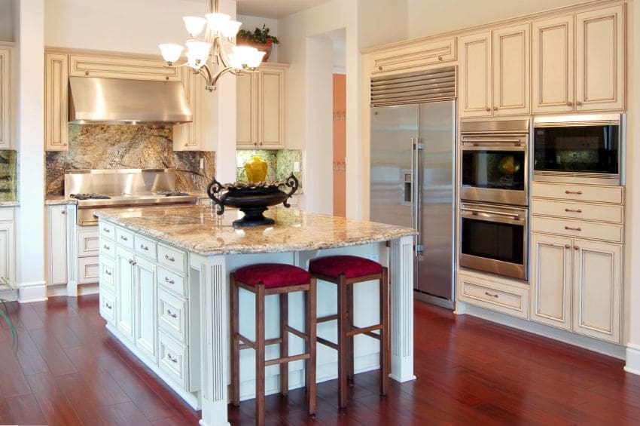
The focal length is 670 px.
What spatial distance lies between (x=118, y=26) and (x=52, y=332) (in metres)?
2.94

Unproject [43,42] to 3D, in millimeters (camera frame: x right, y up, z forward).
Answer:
(-2373, 1460, 5715)

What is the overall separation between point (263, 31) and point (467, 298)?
145 inches

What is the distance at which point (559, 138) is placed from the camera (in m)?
4.43

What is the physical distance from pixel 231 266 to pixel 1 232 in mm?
3251

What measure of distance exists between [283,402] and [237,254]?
2.71ft

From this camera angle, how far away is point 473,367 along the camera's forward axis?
159 inches

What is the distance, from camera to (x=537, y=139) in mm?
4582

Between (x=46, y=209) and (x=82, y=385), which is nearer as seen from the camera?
(x=82, y=385)

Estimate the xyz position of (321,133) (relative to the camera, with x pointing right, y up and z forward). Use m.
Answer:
(0.01, 0.85, 7.13)

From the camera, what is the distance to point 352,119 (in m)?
6.25

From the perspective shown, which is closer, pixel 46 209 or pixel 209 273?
pixel 209 273

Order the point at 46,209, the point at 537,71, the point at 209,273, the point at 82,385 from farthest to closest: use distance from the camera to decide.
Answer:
the point at 46,209
the point at 537,71
the point at 82,385
the point at 209,273

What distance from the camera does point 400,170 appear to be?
5.77m

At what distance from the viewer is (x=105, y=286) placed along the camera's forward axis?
15.7ft

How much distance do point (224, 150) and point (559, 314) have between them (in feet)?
11.8

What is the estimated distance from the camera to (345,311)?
3.45 meters

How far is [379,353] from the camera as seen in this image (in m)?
3.72

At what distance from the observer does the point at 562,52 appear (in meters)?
4.39

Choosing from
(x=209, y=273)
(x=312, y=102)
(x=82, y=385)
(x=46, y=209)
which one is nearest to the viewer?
(x=209, y=273)

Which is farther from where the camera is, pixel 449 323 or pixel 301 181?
pixel 301 181

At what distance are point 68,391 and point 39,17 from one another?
3.46 metres

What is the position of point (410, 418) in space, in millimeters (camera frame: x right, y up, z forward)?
(445, -1005, 3270)
